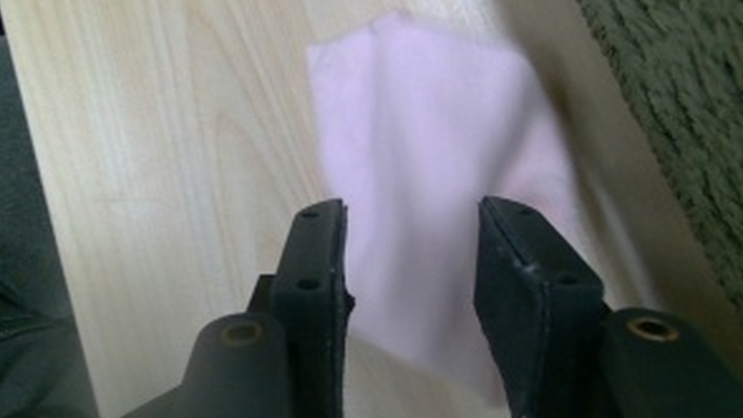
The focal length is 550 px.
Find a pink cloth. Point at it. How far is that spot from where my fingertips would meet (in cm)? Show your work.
Where the fingertips would meet: pixel (407, 243), depth ≈ 11.2 cm
Pink cloth: pixel (436, 122), depth ≈ 16.3 cm
Ahead = object depth - fingertip depth = 16.3 - 11.2 = 5.1 cm
Right of the fingertips ≈ 1.3 cm
Down from the fingertips ≈ -3.3 cm
Straight-line distance = √(ahead² + right² + down²) = √(5.1² + 1.3² + (-3.3)²) = 6.2 cm
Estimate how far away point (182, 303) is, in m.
0.174
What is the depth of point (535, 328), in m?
0.077
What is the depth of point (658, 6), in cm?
11.6
